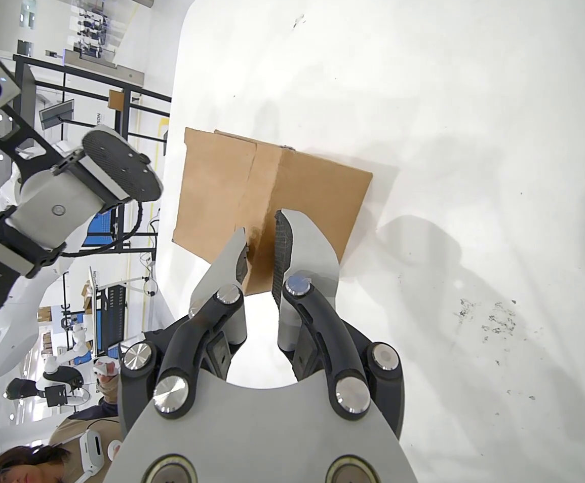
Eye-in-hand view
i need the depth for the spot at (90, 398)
I'd estimate 188 cm.

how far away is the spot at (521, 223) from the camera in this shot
I'd estimate 11 cm.

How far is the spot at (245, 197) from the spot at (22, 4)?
I get 543 cm.

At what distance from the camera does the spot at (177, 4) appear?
Maybe 221 cm.

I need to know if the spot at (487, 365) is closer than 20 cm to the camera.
yep

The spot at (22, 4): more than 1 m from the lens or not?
yep

